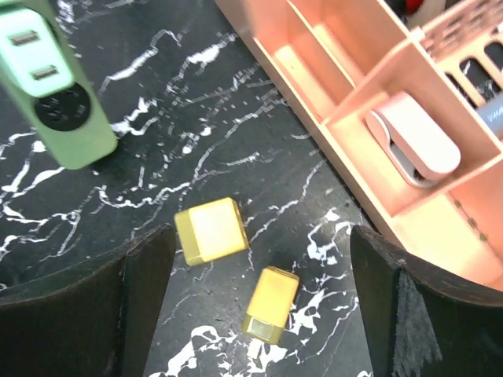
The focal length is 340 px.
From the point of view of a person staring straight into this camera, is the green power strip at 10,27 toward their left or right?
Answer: right
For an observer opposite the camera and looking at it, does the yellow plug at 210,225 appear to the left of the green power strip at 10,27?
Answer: yes
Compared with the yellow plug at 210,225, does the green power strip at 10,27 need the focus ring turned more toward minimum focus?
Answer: yes
